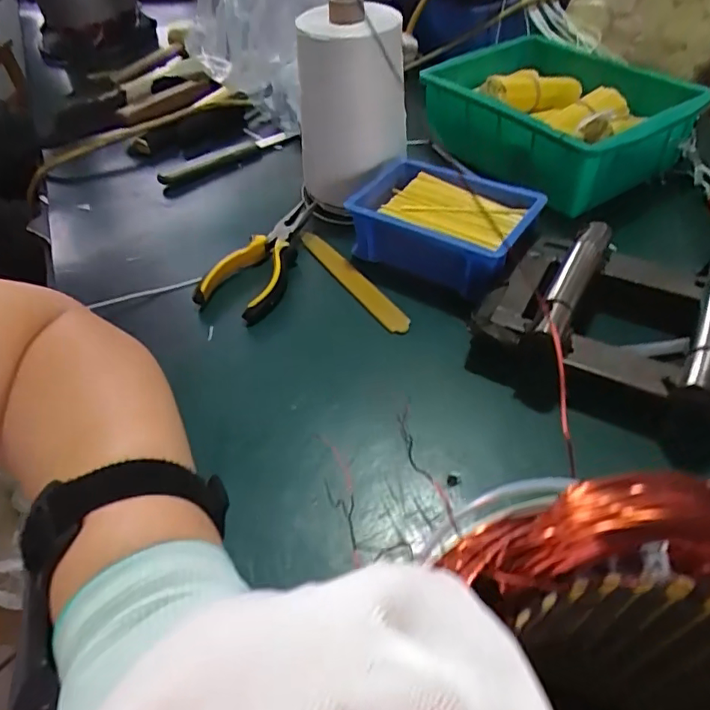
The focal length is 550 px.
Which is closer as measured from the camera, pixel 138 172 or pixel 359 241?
pixel 359 241

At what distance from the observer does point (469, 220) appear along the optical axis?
0.461 metres

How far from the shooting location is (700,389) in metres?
0.315

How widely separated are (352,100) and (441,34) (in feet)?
0.727

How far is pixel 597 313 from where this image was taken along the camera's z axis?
16.80 inches

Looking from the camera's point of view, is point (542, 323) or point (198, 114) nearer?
point (542, 323)

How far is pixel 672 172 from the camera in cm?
55.1

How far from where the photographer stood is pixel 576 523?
0.426 feet

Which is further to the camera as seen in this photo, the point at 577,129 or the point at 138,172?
the point at 138,172

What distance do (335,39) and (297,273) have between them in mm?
194

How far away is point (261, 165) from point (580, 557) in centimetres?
55.9

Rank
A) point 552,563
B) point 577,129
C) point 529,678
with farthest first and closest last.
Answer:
1. point 577,129
2. point 552,563
3. point 529,678

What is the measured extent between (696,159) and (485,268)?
11.54 inches

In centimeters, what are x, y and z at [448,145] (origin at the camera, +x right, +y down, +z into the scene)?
(10.7, -23.9, 62.2)

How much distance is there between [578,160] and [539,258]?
0.116 metres

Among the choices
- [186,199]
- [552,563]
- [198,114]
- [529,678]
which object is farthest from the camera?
[198,114]

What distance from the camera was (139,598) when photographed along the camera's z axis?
16.6 cm

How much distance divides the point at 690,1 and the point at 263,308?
1.847ft

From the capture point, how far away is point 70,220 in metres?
0.557

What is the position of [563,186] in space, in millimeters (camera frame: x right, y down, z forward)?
(195, -157, 509)

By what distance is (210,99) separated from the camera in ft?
2.167

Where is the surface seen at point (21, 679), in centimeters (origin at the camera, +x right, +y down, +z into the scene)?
(-12.4, 12.1, 20.3)

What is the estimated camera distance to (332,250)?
502 millimetres
